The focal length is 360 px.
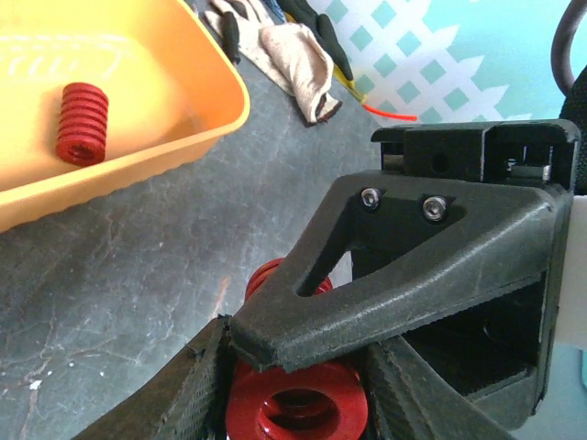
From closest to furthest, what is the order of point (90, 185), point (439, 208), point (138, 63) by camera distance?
point (439, 208), point (90, 185), point (138, 63)

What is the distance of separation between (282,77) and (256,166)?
164mm

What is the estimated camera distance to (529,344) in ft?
0.332

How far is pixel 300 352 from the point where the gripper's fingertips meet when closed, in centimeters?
3.2

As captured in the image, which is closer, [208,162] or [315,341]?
[315,341]

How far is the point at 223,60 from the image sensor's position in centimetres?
30.4

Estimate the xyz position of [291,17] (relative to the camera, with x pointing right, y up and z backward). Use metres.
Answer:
(-0.012, 0.316, -0.544)

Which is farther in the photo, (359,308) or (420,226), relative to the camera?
(420,226)

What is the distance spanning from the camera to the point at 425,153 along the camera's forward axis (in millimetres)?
117

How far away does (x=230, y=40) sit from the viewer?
42.0 centimetres

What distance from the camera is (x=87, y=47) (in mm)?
302

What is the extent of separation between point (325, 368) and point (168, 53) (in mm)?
341

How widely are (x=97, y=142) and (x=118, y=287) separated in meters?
0.099

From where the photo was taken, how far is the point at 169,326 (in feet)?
0.793

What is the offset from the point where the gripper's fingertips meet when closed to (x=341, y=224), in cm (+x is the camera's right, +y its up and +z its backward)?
(1.2, 3.4, -1.1)

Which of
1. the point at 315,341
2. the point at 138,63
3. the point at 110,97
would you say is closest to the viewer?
the point at 315,341

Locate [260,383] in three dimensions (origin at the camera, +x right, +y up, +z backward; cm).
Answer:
(-0.8, -3.2, -7.2)

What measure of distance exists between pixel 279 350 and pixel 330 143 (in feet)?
1.416

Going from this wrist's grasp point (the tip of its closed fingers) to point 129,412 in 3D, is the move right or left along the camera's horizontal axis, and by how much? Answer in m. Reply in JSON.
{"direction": "left", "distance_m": 0.027}

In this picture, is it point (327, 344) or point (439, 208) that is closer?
point (327, 344)

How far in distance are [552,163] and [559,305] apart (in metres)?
0.044

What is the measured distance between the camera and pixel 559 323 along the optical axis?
0.110m

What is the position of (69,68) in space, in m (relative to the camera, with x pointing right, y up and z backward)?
(-0.184, 0.125, -0.283)

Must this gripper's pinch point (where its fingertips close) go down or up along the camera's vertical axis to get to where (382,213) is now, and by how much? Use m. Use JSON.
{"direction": "up", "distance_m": 0.037}

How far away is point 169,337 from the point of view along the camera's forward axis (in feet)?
0.782

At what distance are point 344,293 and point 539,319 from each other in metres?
0.063

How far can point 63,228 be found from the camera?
23.0 cm
